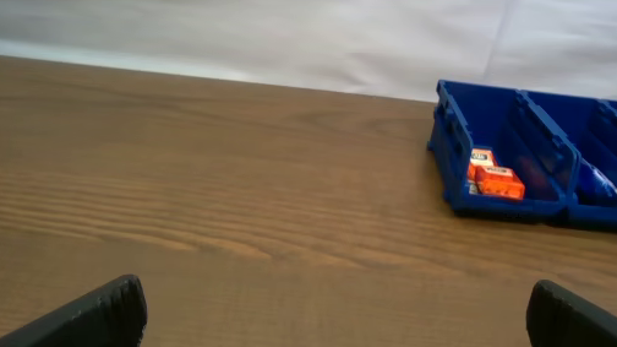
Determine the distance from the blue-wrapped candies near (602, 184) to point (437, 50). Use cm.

Best guess: 28cm.

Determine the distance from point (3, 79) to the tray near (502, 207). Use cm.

Best guess: 65cm.

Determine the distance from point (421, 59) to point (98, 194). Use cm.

Best guess: 45cm.

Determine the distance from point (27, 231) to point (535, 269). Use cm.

Best guess: 42cm.

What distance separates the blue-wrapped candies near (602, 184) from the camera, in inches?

I'd estimate 15in.

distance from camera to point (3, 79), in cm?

Roughly 56cm from the viewpoint.

